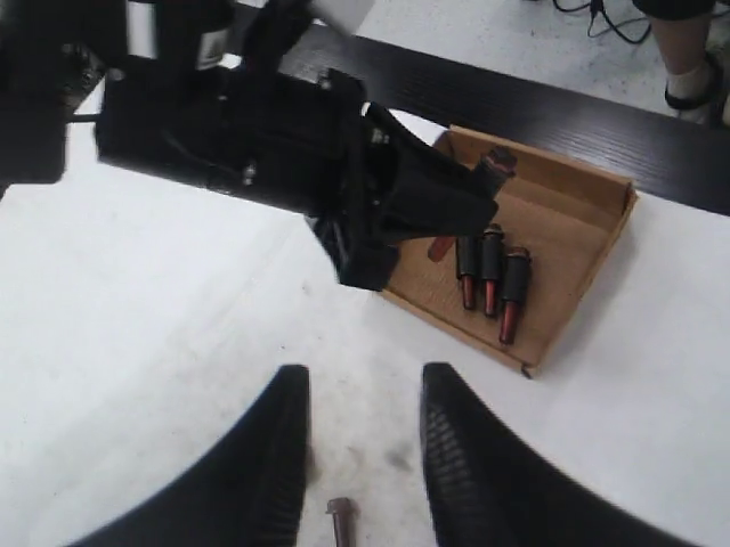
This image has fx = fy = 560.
So how far away from us is the loose bolt at [340, 519] in this picture (centimeters)? Round it.
Roughly 40 cm.
From this vantage point, how far off is the surface at [665, 344] (centimeters)? Round it.
The camera is 38 cm from the surface at [665, 344].
Which one is more in the foreground, the surface at [131, 96] or the surface at [618, 193]?
Closer: the surface at [131, 96]
If I'm looking through this camera, how far away is the surface at [138, 125] (centimeters)? Round it.
It's 23 cm away.
Checking: how far is the surface at [513, 116] from my camera right now (centimeters)? Round it.
It's roughly 50 cm from the lens.
